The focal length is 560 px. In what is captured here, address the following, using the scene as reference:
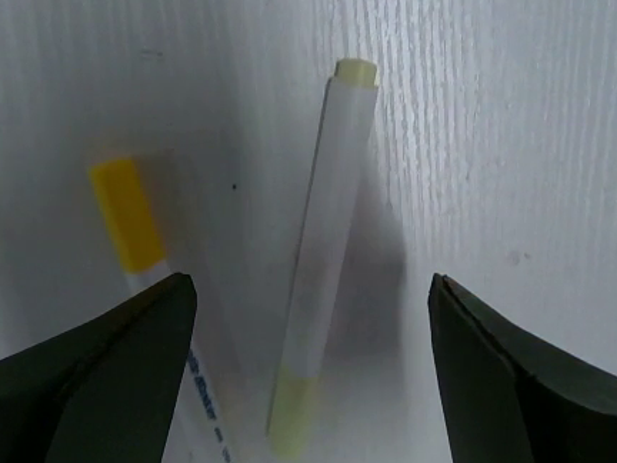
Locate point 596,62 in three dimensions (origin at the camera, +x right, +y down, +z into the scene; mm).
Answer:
(83, -49, 156)

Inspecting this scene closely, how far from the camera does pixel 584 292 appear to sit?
0.175 metres

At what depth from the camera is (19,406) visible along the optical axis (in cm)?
7.1

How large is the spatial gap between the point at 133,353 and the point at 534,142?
0.406ft

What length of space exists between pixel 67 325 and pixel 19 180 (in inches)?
1.74

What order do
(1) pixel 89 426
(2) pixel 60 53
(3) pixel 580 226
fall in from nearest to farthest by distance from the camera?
(1) pixel 89 426 < (2) pixel 60 53 < (3) pixel 580 226

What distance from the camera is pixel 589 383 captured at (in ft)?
0.256

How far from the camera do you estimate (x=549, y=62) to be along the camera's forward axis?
0.155 metres

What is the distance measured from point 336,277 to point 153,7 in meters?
0.090

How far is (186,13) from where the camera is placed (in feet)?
0.483

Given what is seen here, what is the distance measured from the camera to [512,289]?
0.174 meters

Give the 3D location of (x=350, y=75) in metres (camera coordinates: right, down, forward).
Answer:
(0.012, -0.043, 0.153)

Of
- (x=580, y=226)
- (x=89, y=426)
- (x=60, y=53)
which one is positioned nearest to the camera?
(x=89, y=426)

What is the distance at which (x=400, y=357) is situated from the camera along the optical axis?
0.178 metres

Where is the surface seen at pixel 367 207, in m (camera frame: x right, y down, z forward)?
(0.018, -0.007, 0.164)

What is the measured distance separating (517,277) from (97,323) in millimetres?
124

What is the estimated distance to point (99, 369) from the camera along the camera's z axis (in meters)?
0.093

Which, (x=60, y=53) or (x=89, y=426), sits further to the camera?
(x=60, y=53)

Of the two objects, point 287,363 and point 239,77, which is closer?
point 239,77

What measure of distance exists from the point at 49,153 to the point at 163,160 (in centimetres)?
3.1

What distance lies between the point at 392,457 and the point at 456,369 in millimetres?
82

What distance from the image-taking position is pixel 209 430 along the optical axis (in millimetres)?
176
